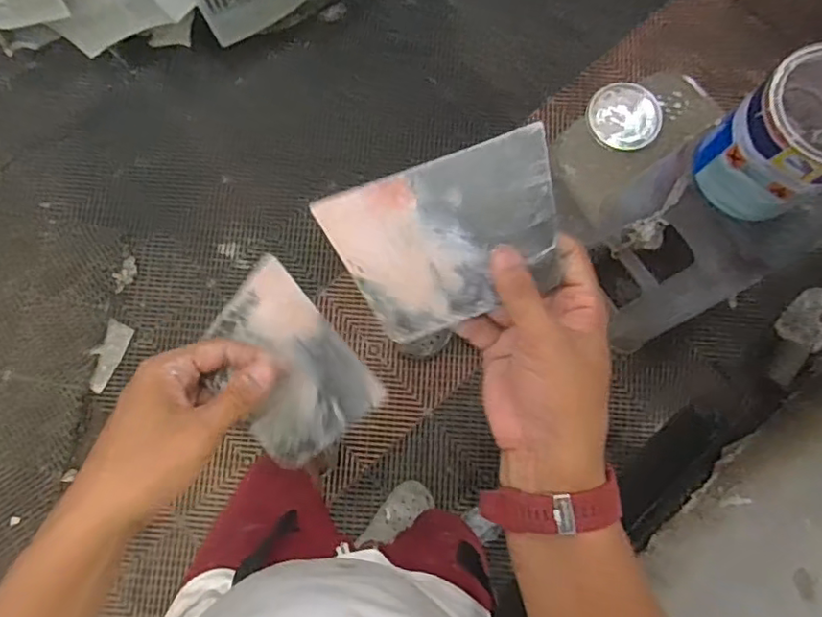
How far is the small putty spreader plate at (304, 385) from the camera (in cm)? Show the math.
Edges: (227, 303), (341, 438)
True size ≈ 13.4 cm
Size in pixels = √((341 - 227)² + (438 - 303)²) = 177 px
Focal length ≈ 590 px
Distance = focal length · true size / size in pixels = 590 · 13.4 / 177 = 44.7 cm
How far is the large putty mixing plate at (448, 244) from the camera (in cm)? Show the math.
Edges: (310, 213), (545, 129)
True size ≈ 15.4 cm
Size in pixels = √((545 - 310)² + (213 - 129)²) = 250 px
Distance = focal length · true size / size in pixels = 590 · 15.4 / 250 = 36.3 cm
